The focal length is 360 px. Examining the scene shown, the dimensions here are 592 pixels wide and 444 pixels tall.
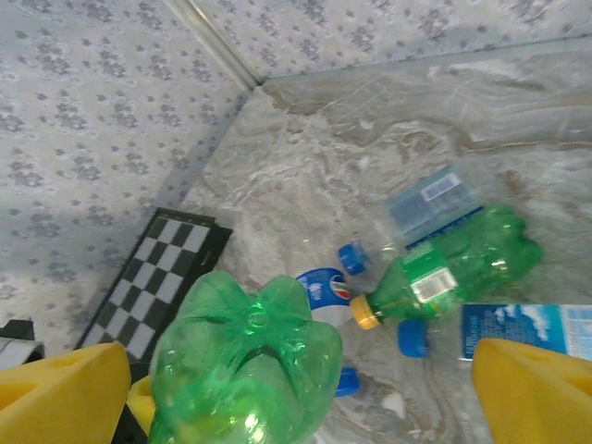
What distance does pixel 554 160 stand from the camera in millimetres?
338

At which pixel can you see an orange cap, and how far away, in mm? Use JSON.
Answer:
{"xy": [364, 313], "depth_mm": 322}

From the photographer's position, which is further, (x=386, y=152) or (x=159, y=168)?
(x=159, y=168)

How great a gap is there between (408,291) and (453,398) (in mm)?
92

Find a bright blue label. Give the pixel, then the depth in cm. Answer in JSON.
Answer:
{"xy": [523, 327], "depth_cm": 24.0}

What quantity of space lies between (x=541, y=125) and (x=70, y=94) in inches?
26.20

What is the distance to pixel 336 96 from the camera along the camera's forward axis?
1.928 ft

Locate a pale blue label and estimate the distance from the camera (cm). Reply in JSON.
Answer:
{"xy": [435, 198], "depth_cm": 32.3}

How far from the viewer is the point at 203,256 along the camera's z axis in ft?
1.728

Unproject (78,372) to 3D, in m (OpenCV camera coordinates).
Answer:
(-0.046, 0.031, 0.074)

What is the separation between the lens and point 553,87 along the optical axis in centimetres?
37.6

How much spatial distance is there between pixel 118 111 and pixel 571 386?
2.360ft

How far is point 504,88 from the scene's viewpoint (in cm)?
41.0

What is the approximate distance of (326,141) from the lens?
0.544 m

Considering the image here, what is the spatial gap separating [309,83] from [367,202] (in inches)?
12.53

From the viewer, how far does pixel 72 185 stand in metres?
0.610

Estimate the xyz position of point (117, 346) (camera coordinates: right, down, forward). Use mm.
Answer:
(-45, 31, 90)

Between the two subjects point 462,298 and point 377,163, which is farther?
point 377,163

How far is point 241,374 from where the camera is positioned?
0.338 ft
